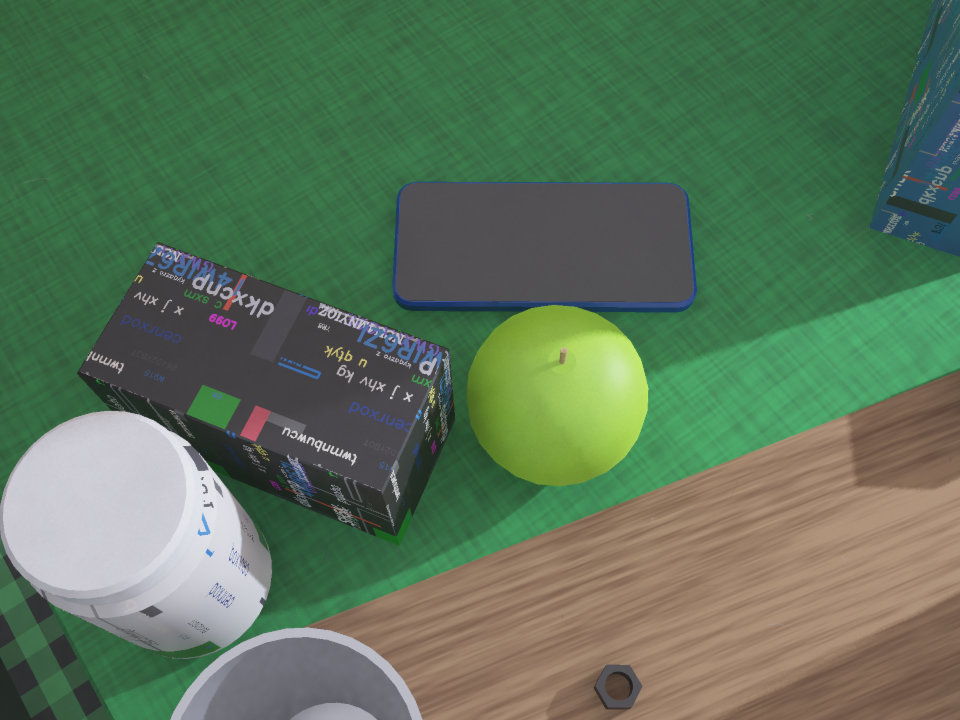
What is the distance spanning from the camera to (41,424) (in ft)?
1.483

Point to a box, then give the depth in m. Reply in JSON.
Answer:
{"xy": [279, 389], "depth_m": 0.375}

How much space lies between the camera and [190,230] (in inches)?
19.41

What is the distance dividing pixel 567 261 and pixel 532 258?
0.65 inches

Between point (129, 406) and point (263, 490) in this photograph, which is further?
point (263, 490)

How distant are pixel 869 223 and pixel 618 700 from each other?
0.259 metres

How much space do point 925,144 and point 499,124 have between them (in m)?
0.202

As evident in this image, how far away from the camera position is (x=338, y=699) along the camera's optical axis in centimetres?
39.3

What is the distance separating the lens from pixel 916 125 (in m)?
0.462

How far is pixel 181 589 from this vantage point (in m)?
0.326

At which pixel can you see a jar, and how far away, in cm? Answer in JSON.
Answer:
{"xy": [135, 535], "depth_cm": 31.0}

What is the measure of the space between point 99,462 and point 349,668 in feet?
0.362

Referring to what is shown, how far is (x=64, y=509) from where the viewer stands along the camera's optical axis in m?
0.313

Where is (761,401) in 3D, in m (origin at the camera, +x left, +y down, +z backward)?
(-0.127, 0.019, -0.454)

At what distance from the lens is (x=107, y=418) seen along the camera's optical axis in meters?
0.326

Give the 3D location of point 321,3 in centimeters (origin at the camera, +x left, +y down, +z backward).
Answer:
(8.6, -19.4, -55.1)

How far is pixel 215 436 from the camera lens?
38.1 cm

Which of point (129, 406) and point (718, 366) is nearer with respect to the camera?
point (129, 406)

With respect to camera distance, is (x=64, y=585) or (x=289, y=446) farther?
(x=289, y=446)
